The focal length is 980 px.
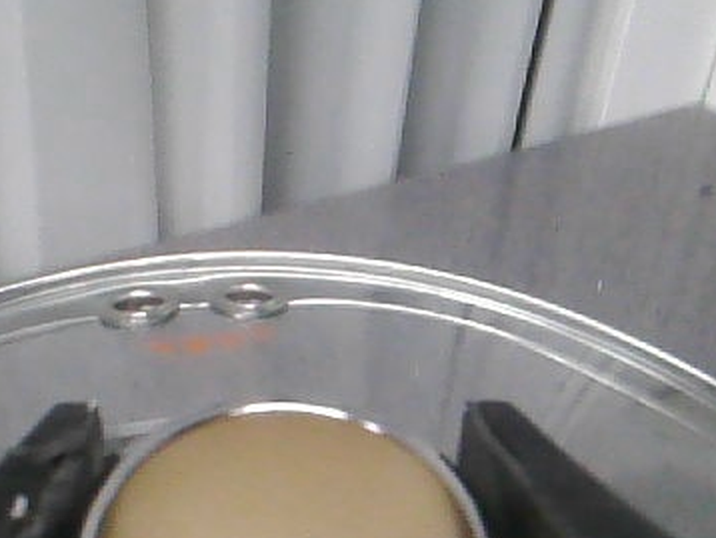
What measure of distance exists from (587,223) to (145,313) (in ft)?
1.618

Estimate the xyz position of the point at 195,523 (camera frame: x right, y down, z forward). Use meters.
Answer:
(-0.016, 0.024, 0.094)

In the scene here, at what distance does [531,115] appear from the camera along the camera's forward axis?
2.483 ft

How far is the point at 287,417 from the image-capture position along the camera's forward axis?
0.346 feet

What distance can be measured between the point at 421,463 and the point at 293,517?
1.5cm

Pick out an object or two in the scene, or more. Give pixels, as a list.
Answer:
- glass lid [477, 311]

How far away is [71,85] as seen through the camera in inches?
19.92

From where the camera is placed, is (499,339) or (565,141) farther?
(565,141)

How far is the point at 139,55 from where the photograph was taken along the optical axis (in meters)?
0.530

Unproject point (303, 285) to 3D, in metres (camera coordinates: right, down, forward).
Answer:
(-0.012, 0.004, 0.220)

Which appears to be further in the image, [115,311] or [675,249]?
[675,249]

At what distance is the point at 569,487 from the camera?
94 millimetres

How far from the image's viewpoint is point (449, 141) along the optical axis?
0.731 meters

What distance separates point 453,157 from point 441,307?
0.527m

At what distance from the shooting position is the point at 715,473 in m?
0.193

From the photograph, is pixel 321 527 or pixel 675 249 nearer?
pixel 321 527

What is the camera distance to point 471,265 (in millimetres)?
602
